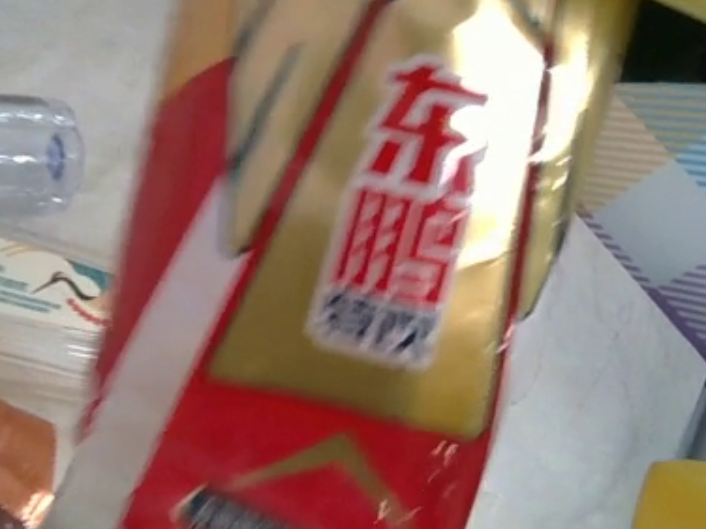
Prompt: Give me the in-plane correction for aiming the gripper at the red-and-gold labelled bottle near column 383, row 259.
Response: right by 15 mm, up by 27 mm

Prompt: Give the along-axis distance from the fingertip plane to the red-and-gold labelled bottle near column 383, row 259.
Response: 15 mm

